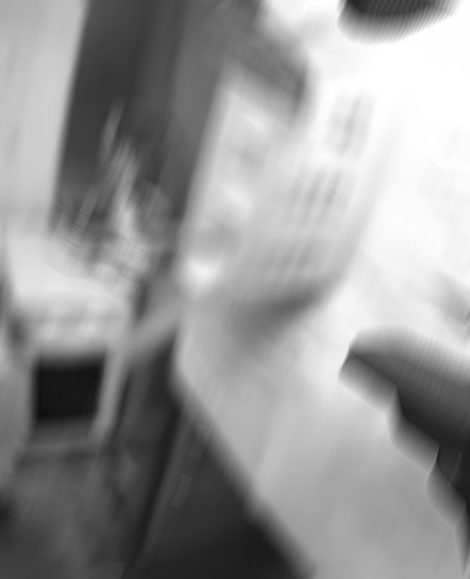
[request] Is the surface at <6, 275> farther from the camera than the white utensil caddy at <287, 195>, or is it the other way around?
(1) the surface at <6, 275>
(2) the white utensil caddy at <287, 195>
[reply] (1) the surface at <6, 275>
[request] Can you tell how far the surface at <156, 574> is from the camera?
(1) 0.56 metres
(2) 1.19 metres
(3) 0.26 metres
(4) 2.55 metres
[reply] (2) 1.19 metres
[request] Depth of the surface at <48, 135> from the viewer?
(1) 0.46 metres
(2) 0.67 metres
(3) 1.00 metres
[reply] (3) 1.00 metres
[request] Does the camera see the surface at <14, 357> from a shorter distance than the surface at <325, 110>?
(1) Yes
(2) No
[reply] (2) No
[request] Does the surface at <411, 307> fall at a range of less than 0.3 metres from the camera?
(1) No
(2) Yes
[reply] (1) No
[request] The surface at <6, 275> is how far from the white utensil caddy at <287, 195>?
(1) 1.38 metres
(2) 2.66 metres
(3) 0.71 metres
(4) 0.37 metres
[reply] (3) 0.71 metres
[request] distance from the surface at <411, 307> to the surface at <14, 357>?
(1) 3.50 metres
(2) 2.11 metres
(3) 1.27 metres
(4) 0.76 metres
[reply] (4) 0.76 metres
